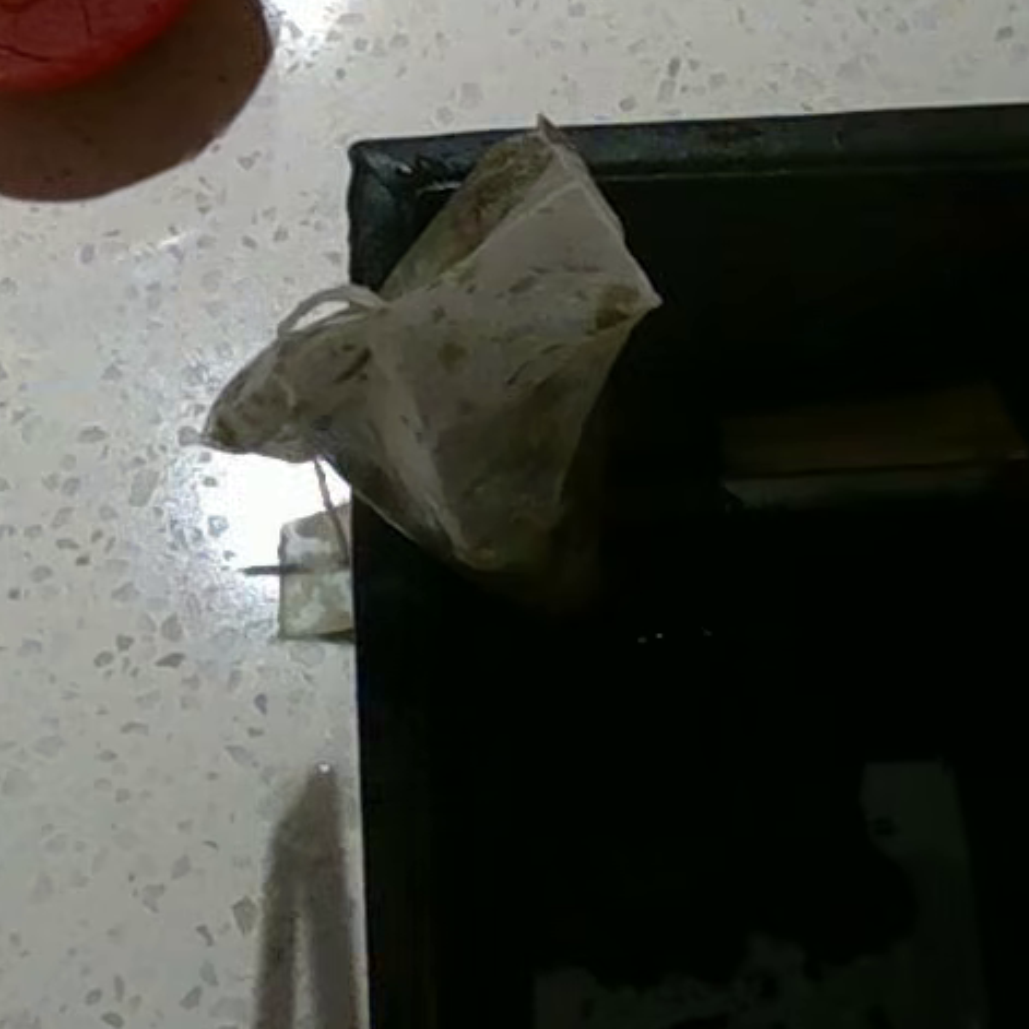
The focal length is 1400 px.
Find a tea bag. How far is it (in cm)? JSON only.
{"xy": [429, 383], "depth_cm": 12.1}
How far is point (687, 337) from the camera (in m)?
0.162
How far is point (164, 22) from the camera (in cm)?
24.3
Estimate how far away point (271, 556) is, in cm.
22.6
